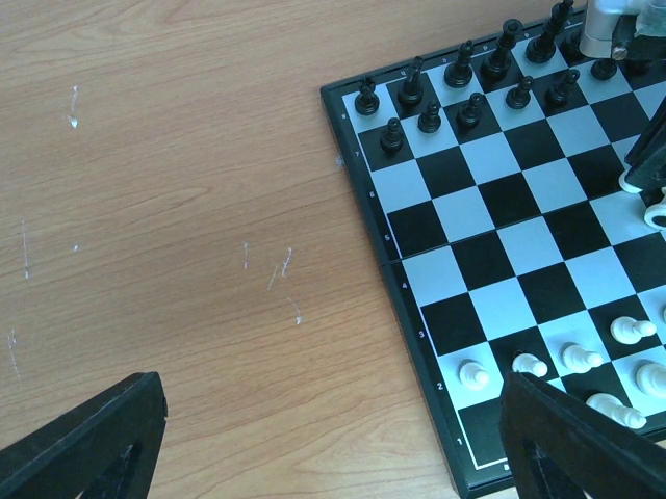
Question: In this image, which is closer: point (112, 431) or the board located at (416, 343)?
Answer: Point (112, 431).

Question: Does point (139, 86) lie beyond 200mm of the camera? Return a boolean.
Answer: True

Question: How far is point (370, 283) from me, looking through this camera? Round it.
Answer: Approx. 27cm.

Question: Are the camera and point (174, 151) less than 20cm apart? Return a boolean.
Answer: False

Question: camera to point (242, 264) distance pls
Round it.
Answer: Approx. 29cm.

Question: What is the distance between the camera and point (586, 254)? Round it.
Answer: Approx. 25cm.

